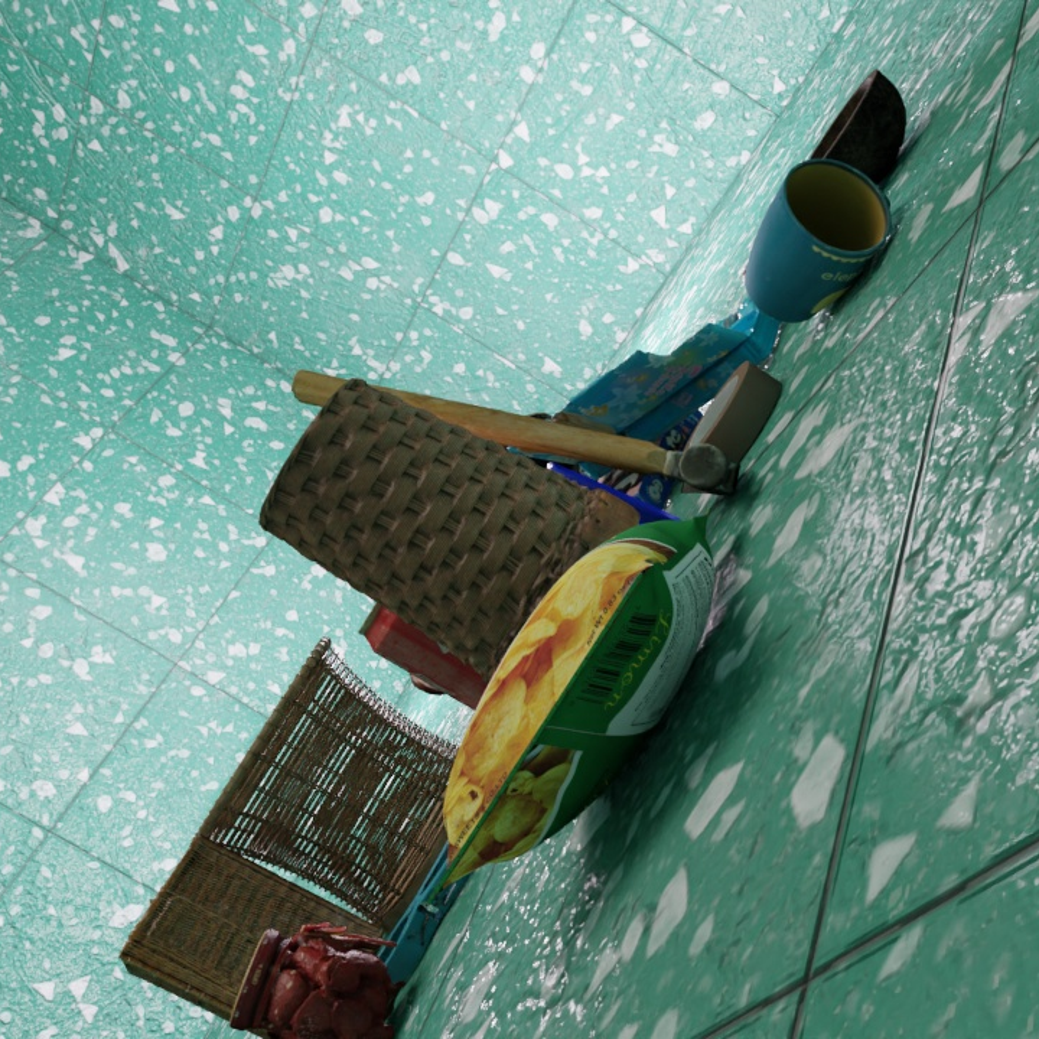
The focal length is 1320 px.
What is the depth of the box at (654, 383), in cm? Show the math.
Edges: (554, 418), (779, 325)
True span ≈ 21.5 cm
Apparent span = √((779 − 554)² + (418 − 325)²) = 243 px
Distance from the camera = focal length × true span / apparent span = 1320 × 21.5 / 243 = 116.8 cm
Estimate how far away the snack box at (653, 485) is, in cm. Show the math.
Edges: (602, 482), (701, 414)
True span ≈ 11.3 cm
Apparent span = √((701 − 602)² + (482 − 414)²) = 120 px
Distance from the camera = focal length × true span / apparent span = 1320 × 11.3 / 120 = 124.3 cm
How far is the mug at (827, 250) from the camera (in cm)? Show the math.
Edges: (858, 170), (773, 318)
True span ≈ 12.6 cm
Apparent span = √((858 − 773)² + (318 − 170)²) = 171 px
Distance from the camera = focal length × true span / apparent span = 1320 × 12.6 / 171 = 97.3 cm
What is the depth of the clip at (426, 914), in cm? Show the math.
Edges: (448, 849), (382, 960)
True span ≈ 10.1 cm
Apparent span = √((448 − 382)² + (960 − 849)²) = 129 px
Distance from the camera = focal length × true span / apparent span = 1320 × 10.1 / 129 = 103.3 cm
